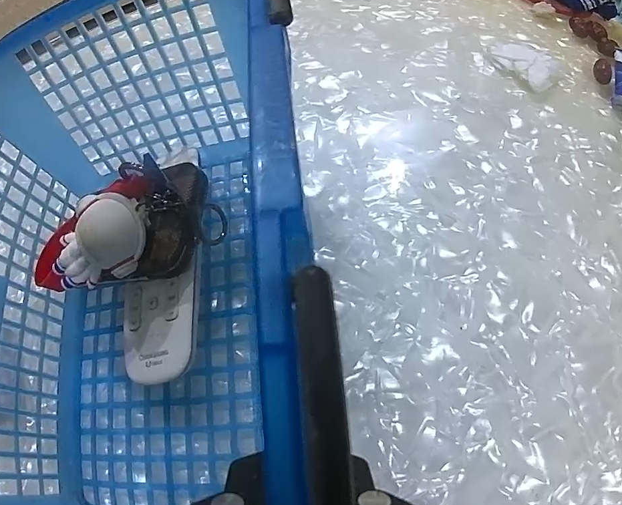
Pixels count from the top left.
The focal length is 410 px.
1. Locate the white remote with one point.
x=164, y=329
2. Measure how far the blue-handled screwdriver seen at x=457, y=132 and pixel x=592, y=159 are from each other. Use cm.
Not in frame
